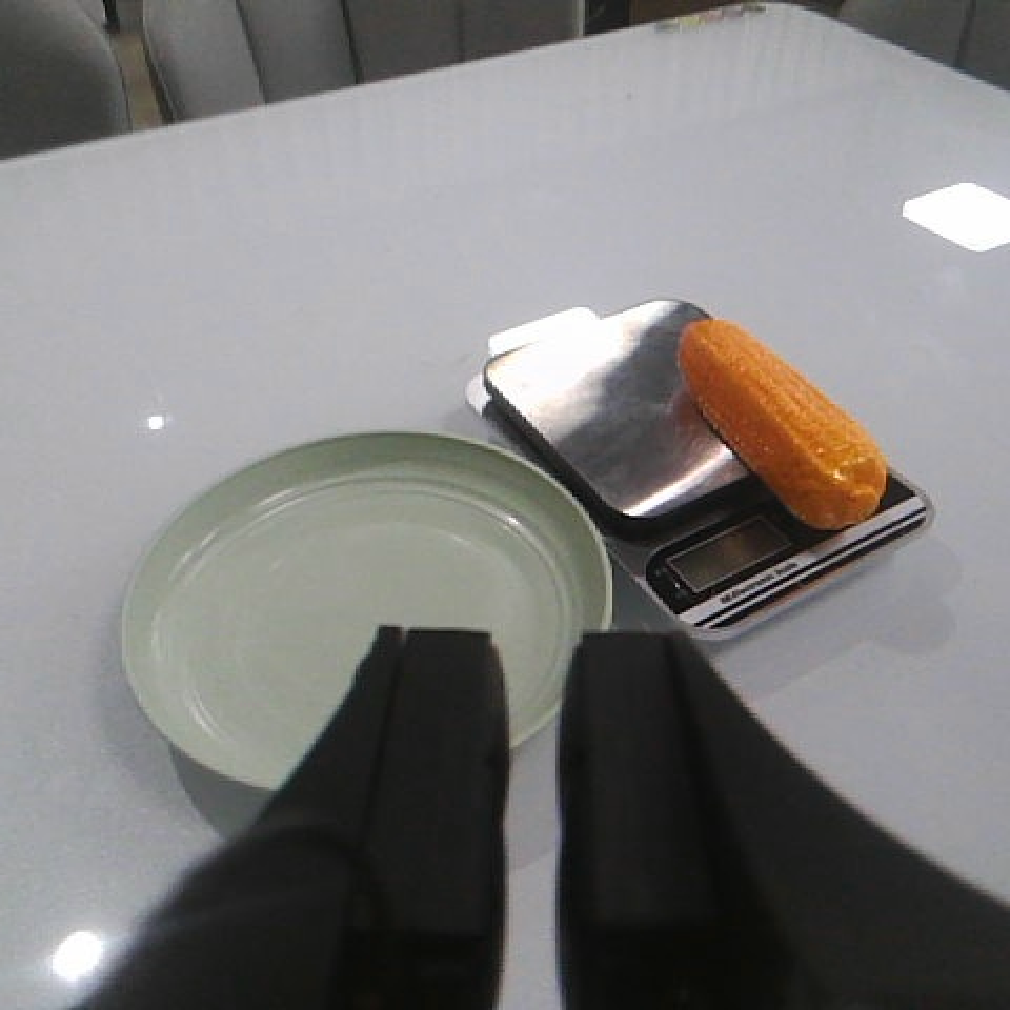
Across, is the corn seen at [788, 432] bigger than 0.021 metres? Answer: yes
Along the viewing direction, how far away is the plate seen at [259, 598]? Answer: roughly 0.441 metres
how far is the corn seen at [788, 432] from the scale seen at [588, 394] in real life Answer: roughly 0.109 metres
